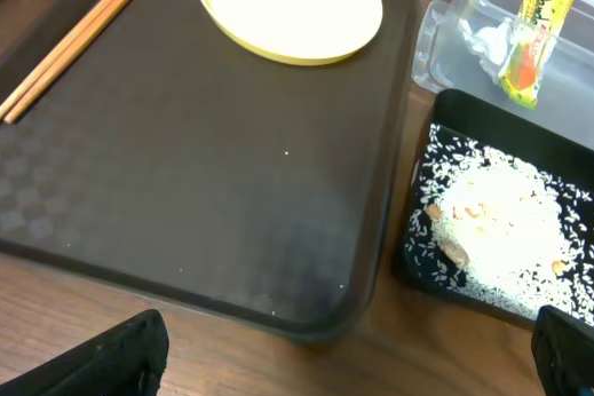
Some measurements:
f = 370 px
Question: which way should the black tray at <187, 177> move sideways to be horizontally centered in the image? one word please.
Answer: right

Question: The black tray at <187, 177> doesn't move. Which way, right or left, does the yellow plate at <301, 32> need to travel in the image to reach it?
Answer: left

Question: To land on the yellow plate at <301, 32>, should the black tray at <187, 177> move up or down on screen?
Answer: up

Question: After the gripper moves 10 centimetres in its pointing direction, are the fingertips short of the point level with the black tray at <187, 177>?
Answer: yes

